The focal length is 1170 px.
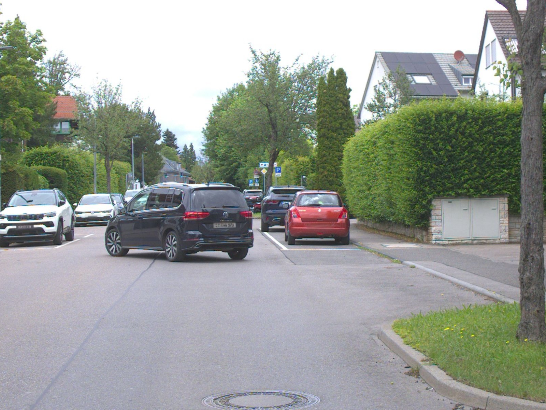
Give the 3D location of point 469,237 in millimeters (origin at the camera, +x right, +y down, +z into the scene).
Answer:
(5162, 848, 30844)

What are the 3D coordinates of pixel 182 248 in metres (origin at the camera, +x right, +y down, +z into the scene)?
(-1.89, 0.91, 24.51)

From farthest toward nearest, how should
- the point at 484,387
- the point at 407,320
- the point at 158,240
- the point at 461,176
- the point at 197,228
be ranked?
the point at 461,176, the point at 158,240, the point at 197,228, the point at 407,320, the point at 484,387

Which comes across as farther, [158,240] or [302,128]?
[302,128]

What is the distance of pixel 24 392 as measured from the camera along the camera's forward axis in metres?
9.06

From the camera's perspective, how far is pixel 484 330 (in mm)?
11291

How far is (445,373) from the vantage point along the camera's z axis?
29.9 ft

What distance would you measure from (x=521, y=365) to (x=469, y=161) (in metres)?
22.2

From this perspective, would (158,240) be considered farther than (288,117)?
No

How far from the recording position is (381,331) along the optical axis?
12535 mm

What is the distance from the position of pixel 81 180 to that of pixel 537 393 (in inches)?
2687

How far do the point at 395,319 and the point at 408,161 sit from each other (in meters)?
18.8

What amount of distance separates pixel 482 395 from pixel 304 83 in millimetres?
55501

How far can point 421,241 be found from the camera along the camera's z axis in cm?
3187

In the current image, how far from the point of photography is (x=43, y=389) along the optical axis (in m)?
9.20

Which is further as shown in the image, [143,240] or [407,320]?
[143,240]

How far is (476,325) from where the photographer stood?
1180 centimetres

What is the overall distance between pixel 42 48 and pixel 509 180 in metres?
29.8

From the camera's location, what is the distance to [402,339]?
11088 mm

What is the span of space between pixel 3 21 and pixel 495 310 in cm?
4430

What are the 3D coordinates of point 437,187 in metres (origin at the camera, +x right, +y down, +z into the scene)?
(4.33, -0.45, 30.78)

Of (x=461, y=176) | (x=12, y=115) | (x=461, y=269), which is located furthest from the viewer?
(x=12, y=115)

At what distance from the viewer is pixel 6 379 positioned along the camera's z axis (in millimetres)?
9817
